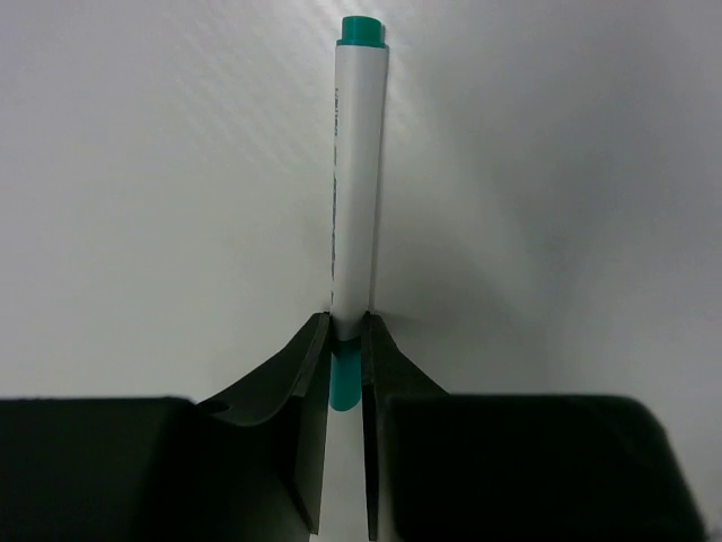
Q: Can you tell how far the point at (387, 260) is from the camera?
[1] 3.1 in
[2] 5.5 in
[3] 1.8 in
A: [2] 5.5 in
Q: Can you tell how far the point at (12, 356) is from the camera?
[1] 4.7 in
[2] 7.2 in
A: [2] 7.2 in
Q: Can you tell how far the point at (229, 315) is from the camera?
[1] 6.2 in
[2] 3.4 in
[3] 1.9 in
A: [1] 6.2 in
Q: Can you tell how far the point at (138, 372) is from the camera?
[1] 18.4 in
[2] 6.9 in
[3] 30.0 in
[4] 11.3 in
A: [2] 6.9 in
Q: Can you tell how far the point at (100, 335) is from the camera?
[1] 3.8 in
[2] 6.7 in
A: [2] 6.7 in
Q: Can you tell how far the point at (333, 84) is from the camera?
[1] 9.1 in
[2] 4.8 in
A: [2] 4.8 in
